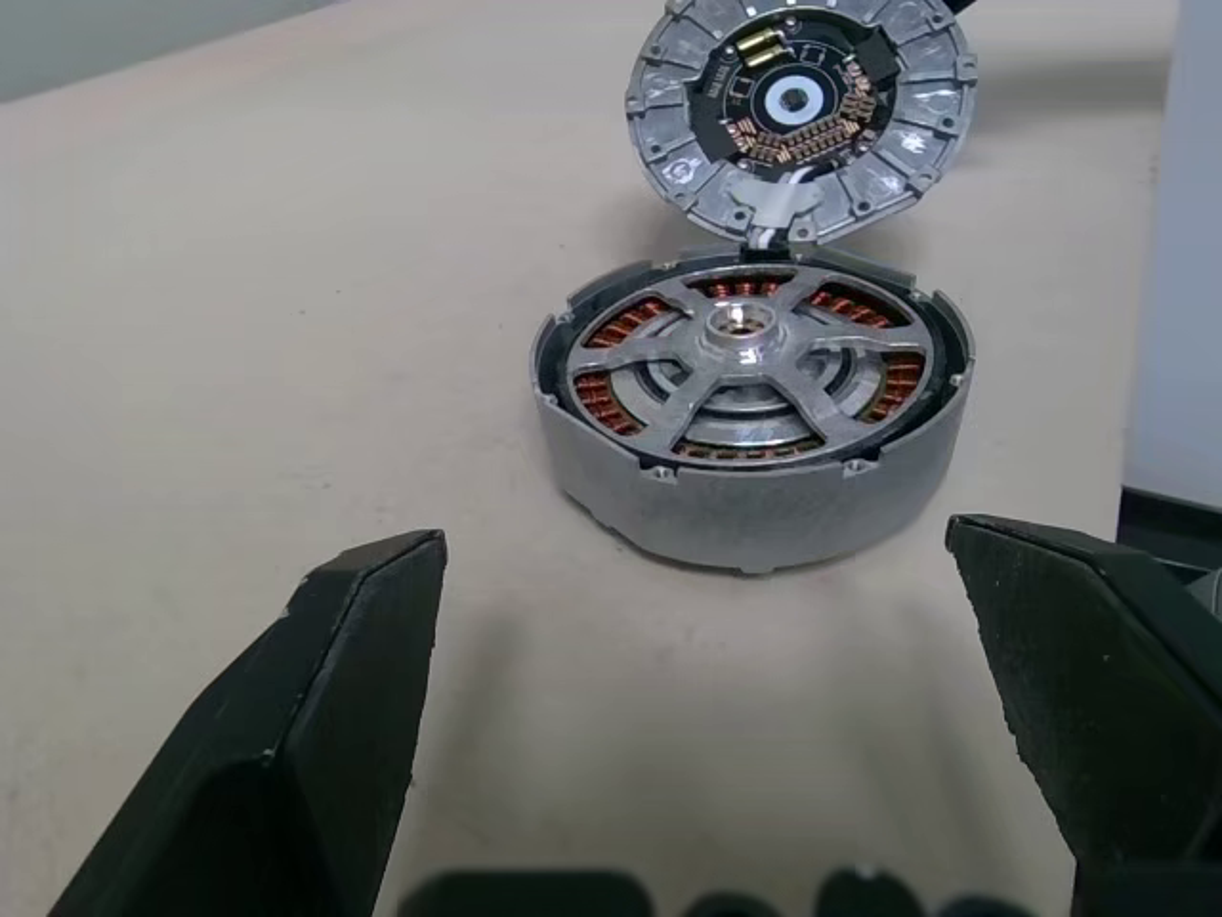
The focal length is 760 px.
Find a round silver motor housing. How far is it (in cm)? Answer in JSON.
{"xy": [757, 507], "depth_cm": 13.3}
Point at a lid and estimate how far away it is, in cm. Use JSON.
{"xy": [791, 123], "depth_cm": 19.2}
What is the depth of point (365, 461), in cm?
18.8
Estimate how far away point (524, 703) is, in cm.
13.4
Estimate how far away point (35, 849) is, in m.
0.124
